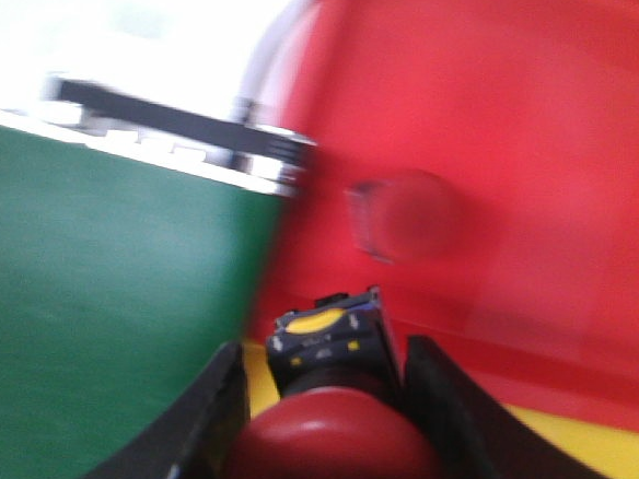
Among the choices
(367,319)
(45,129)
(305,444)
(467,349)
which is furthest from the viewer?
(467,349)

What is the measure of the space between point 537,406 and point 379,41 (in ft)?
0.658

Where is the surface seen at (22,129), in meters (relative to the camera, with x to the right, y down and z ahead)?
(-0.114, -0.042, 0.208)

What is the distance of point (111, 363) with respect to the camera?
219mm

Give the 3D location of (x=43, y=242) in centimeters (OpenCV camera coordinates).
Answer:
(-10.8, 0.1, 21.3)

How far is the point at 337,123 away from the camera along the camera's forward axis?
282 mm

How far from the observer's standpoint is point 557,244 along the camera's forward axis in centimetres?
29.3

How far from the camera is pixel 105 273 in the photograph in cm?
21.6

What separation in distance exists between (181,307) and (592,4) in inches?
10.23

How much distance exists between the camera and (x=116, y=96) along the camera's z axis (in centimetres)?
22.6

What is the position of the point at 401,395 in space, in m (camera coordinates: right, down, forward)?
(0.017, 0.033, 0.114)

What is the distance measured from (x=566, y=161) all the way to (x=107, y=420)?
0.842 ft

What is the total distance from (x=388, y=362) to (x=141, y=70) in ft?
0.720

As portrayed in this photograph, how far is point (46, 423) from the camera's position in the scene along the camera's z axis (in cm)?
21.9

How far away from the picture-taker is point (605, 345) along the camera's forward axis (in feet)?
0.973

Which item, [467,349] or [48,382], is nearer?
[48,382]

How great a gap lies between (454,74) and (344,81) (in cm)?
5.9

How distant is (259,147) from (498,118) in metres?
0.142

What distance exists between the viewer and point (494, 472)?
67 millimetres

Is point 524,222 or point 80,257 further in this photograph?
point 524,222

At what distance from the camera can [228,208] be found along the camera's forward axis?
216 mm

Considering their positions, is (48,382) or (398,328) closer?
(48,382)

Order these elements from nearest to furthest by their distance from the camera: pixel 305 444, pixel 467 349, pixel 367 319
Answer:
pixel 305 444
pixel 367 319
pixel 467 349
